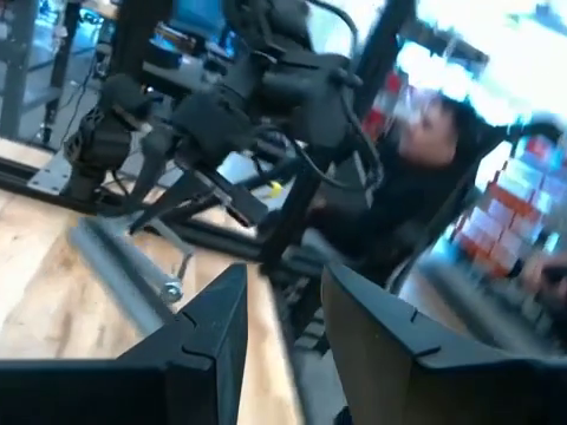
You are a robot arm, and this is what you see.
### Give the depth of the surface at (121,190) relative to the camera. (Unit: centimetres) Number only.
70.3

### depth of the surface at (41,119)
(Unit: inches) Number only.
92.4

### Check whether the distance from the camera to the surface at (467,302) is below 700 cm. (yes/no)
yes

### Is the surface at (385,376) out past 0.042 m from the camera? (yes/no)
yes

